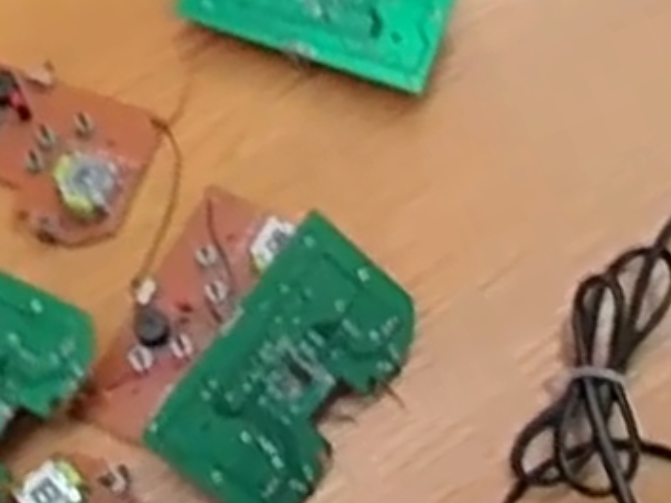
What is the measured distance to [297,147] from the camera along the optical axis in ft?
1.62

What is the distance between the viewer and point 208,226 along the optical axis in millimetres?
479

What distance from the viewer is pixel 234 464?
0.43 m

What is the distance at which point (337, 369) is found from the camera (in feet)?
1.47

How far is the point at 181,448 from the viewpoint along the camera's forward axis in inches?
16.77

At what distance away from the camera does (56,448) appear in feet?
1.48

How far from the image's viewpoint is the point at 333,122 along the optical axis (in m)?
0.49

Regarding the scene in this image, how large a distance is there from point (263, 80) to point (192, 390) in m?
0.13

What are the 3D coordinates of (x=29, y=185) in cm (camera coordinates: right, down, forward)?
(-10.5, -2.3, 48.8)

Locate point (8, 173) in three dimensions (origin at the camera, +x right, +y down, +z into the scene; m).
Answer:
(-0.113, -0.027, 0.489)

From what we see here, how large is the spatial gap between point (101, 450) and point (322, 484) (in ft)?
0.24

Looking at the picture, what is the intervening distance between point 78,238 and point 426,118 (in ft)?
0.42

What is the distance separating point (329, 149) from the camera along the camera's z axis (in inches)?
19.33

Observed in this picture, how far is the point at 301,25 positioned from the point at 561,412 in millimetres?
165

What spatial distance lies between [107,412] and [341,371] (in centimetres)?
7.9

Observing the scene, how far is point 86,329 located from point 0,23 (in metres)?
0.43

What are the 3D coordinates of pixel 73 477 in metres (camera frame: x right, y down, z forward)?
(-0.082, 0.071, 0.435)

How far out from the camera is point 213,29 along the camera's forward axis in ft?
1.64
